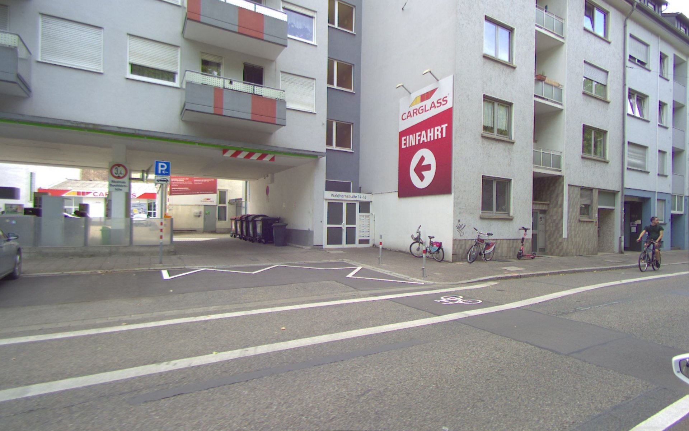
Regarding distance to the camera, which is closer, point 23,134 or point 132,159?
point 23,134

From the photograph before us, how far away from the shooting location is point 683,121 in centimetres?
2286

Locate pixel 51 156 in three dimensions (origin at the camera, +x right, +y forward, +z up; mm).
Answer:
(-13481, 16138, 2719)

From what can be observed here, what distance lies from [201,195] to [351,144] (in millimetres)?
15283

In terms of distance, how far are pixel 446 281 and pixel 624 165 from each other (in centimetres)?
1627

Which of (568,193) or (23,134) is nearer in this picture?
(23,134)

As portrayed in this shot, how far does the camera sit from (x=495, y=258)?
1275 cm

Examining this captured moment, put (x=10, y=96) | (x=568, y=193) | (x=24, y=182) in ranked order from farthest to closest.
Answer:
(x=24, y=182)
(x=568, y=193)
(x=10, y=96)

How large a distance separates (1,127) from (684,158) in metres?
34.8

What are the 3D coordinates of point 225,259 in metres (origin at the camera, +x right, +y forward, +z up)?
(-3.91, 11.34, -1.29)

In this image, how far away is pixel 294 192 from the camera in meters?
16.9

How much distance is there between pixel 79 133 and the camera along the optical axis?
11.4 m

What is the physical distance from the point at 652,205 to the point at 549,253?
10.8 metres

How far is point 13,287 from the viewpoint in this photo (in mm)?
7032

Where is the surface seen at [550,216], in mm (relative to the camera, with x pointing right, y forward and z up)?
(9320, 16205, 97)

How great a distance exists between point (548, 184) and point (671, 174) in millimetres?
12618

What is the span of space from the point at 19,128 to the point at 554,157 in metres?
20.0

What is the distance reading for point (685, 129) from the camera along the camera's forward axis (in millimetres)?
23143

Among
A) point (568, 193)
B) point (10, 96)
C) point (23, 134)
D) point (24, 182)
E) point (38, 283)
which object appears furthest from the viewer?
point (24, 182)

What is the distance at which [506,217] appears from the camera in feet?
45.7

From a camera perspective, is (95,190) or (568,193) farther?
(95,190)

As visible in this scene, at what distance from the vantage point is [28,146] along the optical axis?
13989mm

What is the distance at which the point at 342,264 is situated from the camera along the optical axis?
11.1 m
